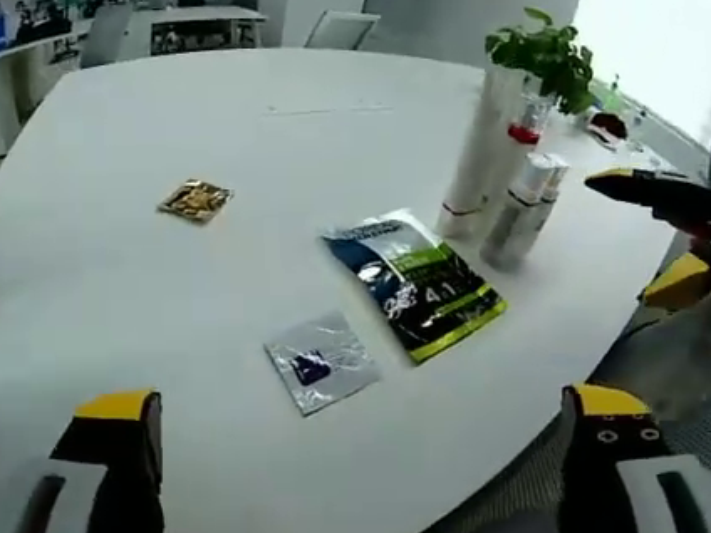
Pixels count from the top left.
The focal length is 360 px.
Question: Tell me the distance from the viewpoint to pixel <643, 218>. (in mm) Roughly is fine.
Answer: I'd say 562mm.

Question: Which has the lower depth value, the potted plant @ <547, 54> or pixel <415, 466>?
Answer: Pixel <415, 466> is nearer the lens.

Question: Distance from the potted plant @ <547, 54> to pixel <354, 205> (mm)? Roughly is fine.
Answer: The distance is about 859mm.

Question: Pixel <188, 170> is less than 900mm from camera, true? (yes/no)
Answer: Yes

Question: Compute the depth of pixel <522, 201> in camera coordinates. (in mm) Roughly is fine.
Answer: Approximately 298mm.

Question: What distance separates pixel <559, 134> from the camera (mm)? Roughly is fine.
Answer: Somewhere near 854mm.

